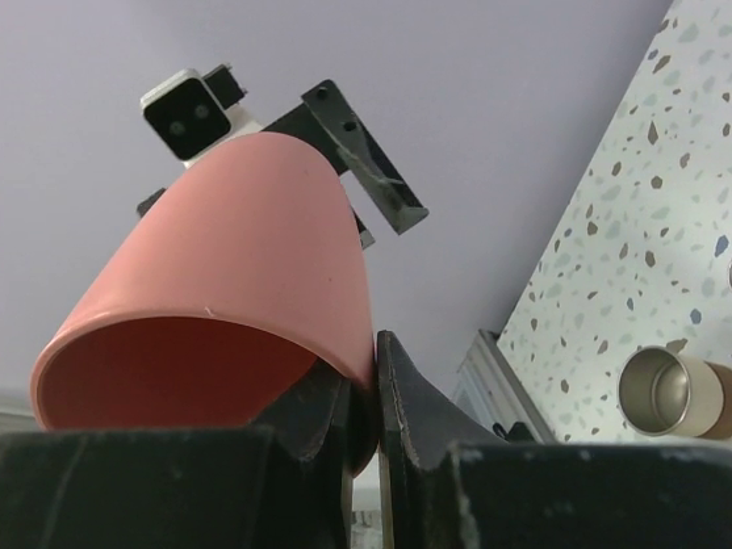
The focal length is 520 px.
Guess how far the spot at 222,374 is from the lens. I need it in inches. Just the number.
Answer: 6.2
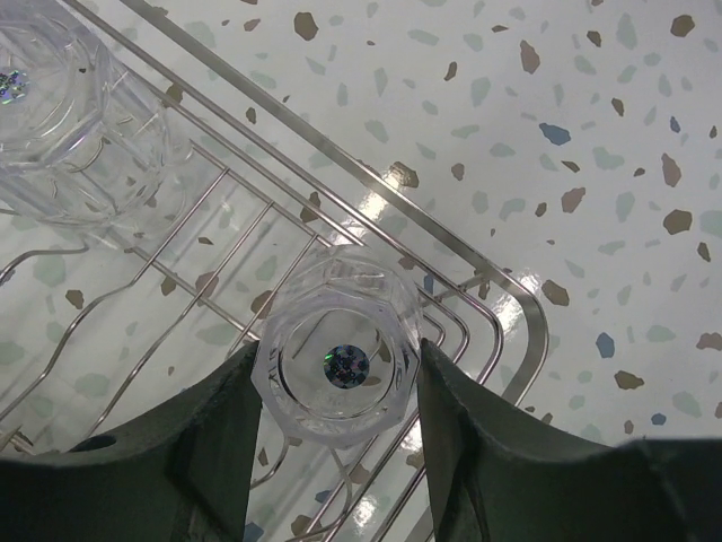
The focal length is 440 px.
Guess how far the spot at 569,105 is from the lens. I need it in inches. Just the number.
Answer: 11.2
